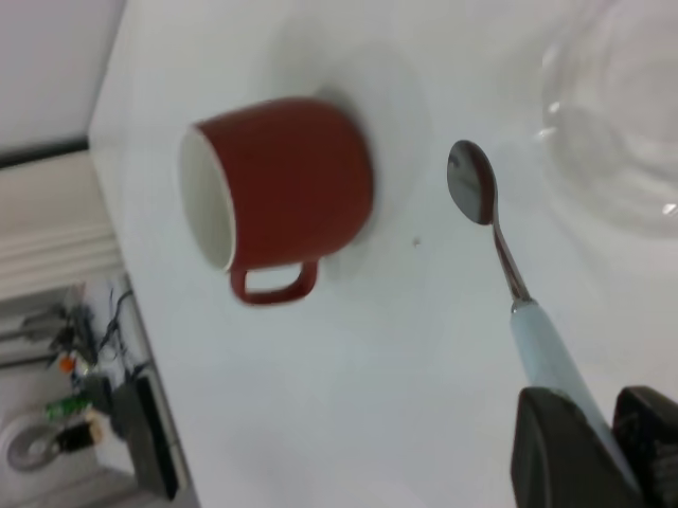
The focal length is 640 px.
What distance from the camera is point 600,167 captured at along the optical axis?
0.790 feet

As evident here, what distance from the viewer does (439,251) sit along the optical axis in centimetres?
33.0

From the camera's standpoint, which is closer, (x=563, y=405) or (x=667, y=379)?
(x=563, y=405)

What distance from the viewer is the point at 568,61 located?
0.790 ft

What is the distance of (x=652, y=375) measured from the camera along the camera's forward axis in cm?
24.5

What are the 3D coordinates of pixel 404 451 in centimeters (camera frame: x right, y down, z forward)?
(4.5, 12.1, 40.8)

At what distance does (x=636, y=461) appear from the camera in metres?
0.117

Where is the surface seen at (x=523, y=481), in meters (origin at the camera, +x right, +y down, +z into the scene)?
(0.035, 0.041, 0.120)

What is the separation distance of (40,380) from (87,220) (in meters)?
1.887

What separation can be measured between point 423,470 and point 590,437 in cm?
31.0

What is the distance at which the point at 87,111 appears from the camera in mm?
850

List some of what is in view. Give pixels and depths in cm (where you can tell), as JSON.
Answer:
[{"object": "spoon", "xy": [497, 243]}, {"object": "lid", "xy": [620, 116], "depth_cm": 22.9}]

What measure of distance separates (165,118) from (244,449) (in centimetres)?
34.8

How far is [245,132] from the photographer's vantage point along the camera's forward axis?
0.328 metres

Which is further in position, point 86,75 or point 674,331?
point 86,75

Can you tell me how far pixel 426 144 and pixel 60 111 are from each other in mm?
654

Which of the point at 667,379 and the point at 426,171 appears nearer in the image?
the point at 667,379

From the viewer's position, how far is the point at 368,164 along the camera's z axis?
1.171 ft
